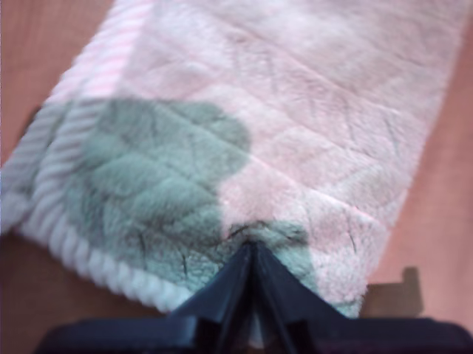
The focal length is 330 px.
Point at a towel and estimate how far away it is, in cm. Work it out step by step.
Pixel: (211, 125)
Opposite edges: (16, 148), (418, 158)
Size in the image = sqrt((418 - 16)^2 + (158 - 148)^2) = 402 px
Physical size ≈ 16.3 cm
Distance = focal length * physical size / size in the image = 330 * 16.3 / 402 = 13.4 cm
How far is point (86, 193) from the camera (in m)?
0.13
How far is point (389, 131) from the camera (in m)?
0.14
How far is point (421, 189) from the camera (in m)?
0.14
